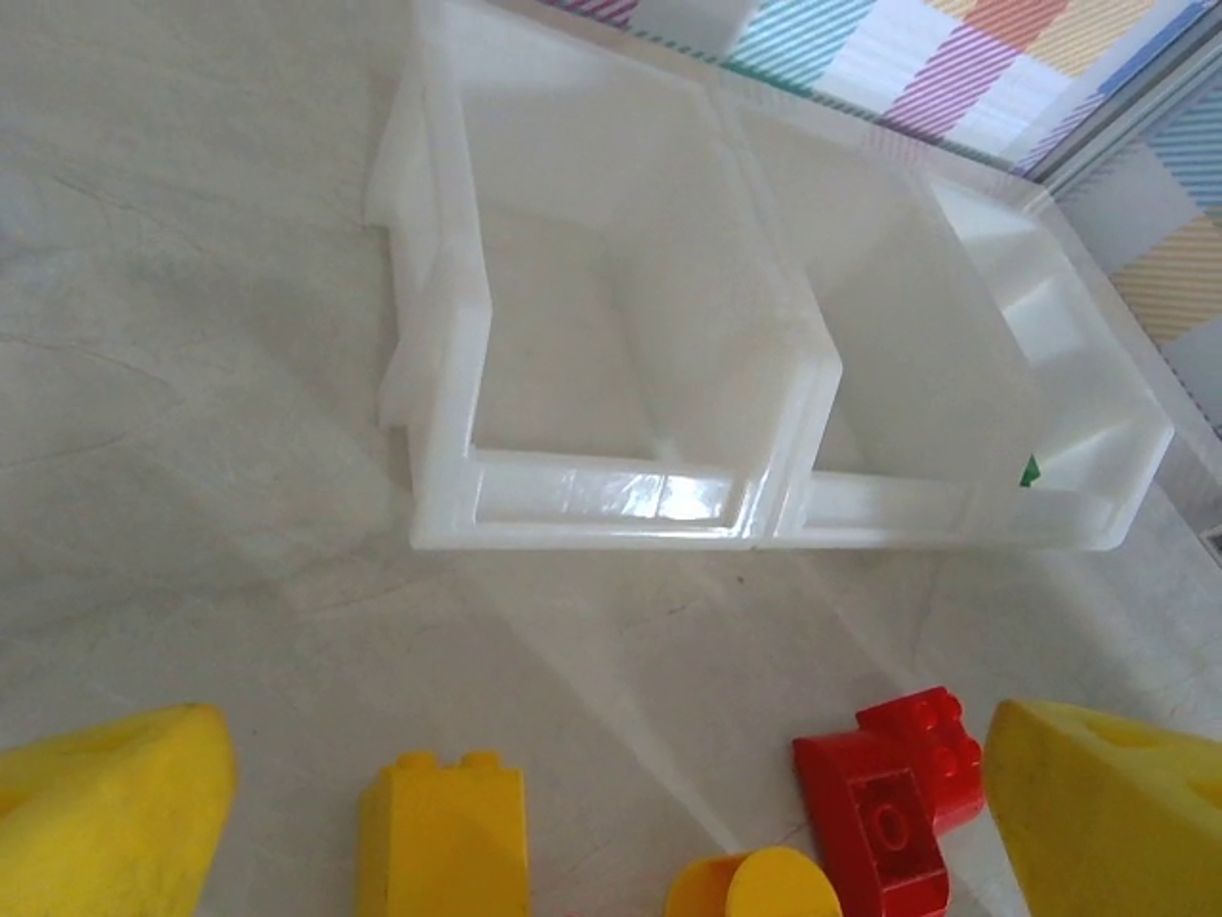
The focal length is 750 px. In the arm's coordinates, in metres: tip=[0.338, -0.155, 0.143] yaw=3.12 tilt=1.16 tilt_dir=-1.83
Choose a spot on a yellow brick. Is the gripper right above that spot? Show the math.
Yellow brick: at (442, 839)
Where the gripper would land: (397, 857)
Error right in the image ≈ 0.010 m
Error up in the image ≈ 0.004 m
Image right, in the arm's axes = (cos(yaw), sin(yaw)) = (cos(3.12), sin(3.12)) = (-1.000, 0.022)
Image up, in the arm's axes = (-sin(yaw), cos(yaw)) = (-0.022, -1.000)
Move = error right × image right + error up × image up = 0.010 × (-1.000, 0.022) + 0.004 × (-0.022, -1.000) = (-0.010, -0.004) m
New position = tip + move = (0.338, -0.155) + (-0.010, -0.004) = (0.328, -0.159) m
Length of the move = √((-0.010)² + (-0.004)²) = 0.011 m
Lined up (within 0.02 m)? 0.011 < 0.02, so yes
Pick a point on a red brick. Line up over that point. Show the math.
Red brick: at (890, 782)
Where the gripper would land: (397, 857)
Error right in the image ≈ 0.161 m
Error up in the image ≈ 0.034 m
Image right, in the arm's axes = (cos(yaw), sin(yaw)) = (cos(3.12), sin(3.12)) = (-1.000, 0.022)
Image up, in the arm's axes = (-sin(yaw), cos(yaw)) = (-0.022, -1.000)
Move = error right × image right + error up × image up = 0.161 × (-1.000, 0.022) + 0.034 × (-0.022, -1.000) = (-0.162, -0.030) m
New position = tip + move = (0.338, -0.155) + (-0.162, -0.030) = (0.176, -0.185) m
Length of the move = √((-0.162)² + (-0.030)²) = 0.165 m
Already lined up (within 0.02 m)? 0.165 ≥ 0.02, so no
